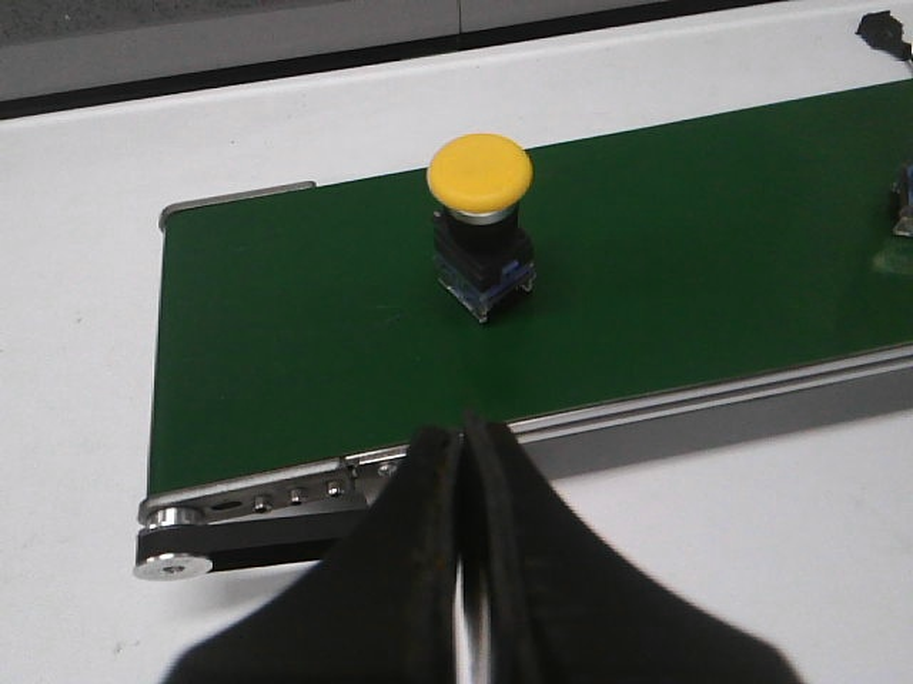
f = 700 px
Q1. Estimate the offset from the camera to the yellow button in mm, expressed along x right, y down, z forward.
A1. (8, -48, 247)

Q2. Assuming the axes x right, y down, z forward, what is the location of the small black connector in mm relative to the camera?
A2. (289, -193, 483)

